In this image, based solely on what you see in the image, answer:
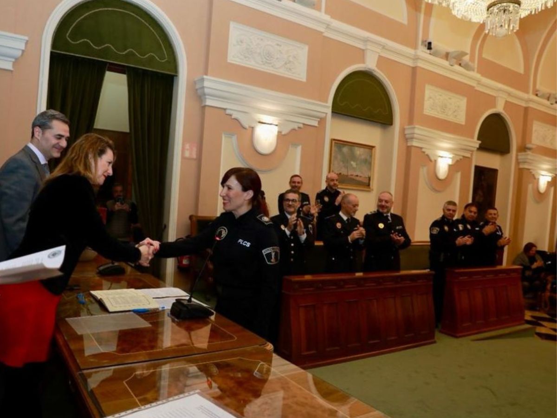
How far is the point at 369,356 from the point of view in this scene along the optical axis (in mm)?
3980

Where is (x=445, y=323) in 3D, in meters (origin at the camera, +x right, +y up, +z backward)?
(1.93, -1.32, -5.07)

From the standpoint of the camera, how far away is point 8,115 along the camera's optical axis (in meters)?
4.37

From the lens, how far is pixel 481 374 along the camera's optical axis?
3.89 meters

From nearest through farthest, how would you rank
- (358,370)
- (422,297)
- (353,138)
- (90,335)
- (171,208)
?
1. (90,335)
2. (358,370)
3. (422,297)
4. (171,208)
5. (353,138)

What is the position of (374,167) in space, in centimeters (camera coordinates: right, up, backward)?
(170, 73, -779)

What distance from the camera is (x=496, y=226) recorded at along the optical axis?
589 cm

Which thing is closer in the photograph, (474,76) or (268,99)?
(268,99)

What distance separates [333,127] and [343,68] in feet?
3.00

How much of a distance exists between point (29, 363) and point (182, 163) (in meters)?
3.95

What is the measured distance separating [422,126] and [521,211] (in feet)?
13.0

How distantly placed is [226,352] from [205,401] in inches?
16.9

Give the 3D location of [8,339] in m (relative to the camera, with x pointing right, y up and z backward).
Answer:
(-1.03, -0.50, -1.67)

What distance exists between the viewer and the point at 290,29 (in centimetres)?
602

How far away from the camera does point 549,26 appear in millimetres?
9539

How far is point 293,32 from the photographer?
6.05 m

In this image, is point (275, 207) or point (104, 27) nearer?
point (104, 27)

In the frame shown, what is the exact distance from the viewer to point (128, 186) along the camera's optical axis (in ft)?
25.5

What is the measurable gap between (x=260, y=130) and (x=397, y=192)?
3.11 m

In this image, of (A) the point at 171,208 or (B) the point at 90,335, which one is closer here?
(B) the point at 90,335

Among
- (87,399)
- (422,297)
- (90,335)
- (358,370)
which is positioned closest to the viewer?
(87,399)

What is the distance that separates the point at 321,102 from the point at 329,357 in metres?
3.91

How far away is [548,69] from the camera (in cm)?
1027
